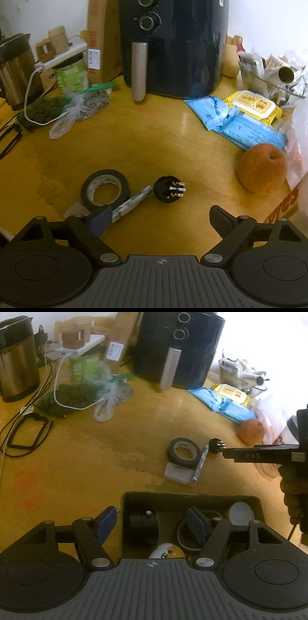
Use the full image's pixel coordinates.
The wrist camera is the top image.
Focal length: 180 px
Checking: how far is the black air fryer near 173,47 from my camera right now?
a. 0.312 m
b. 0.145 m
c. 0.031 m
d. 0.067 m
a. 0.312 m

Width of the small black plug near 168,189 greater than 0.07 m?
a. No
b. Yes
a. No

